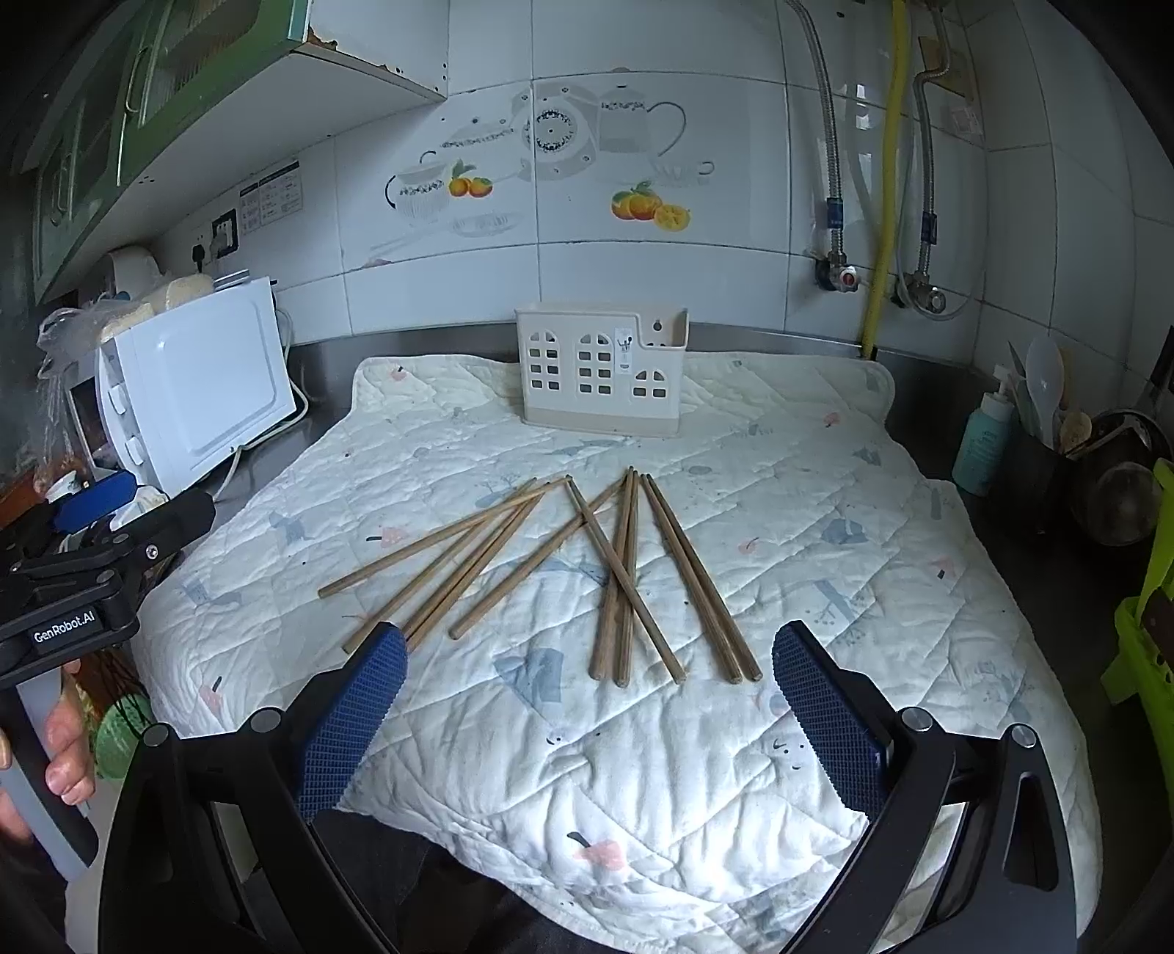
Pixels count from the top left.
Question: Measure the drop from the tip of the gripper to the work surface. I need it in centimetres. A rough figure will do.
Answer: 12

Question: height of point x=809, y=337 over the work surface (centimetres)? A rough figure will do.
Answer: 11

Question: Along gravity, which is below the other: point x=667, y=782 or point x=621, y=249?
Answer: point x=667, y=782

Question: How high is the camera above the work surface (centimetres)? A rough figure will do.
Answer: 22

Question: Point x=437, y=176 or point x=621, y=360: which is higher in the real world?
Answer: point x=437, y=176

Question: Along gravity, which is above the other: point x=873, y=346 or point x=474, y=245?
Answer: point x=474, y=245

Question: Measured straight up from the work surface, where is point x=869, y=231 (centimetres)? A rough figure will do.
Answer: 27

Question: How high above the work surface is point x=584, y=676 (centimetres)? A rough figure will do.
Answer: 0

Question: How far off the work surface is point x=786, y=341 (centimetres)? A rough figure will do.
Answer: 10

